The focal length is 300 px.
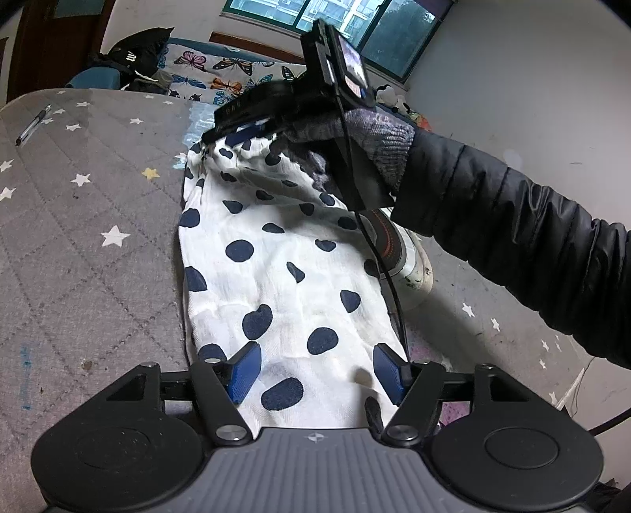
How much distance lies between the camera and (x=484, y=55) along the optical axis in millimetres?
1724

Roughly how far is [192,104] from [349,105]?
39.7 centimetres

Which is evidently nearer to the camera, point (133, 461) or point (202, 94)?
point (133, 461)

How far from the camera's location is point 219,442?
0.06 metres

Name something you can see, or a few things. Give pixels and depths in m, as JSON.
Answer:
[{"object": "grey star-patterned table cover", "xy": [98, 244], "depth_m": 0.175}]

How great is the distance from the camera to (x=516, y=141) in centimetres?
162.4

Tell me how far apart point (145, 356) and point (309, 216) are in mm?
197

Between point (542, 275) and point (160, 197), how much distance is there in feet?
1.17

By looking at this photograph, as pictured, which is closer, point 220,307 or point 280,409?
point 280,409

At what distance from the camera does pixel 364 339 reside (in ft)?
0.66

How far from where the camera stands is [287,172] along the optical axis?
0.34 meters

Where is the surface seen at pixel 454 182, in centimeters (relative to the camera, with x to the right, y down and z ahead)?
(11.4, -7.8, 21.5)

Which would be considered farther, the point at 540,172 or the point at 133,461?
the point at 540,172

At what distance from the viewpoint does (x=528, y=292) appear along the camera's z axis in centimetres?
22.2

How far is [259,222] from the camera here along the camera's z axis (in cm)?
24.8

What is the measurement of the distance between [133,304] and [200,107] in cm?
45.6

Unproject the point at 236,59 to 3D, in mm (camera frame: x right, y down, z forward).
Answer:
(-493, -1339, 1390)

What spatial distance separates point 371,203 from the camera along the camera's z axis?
0.827 ft
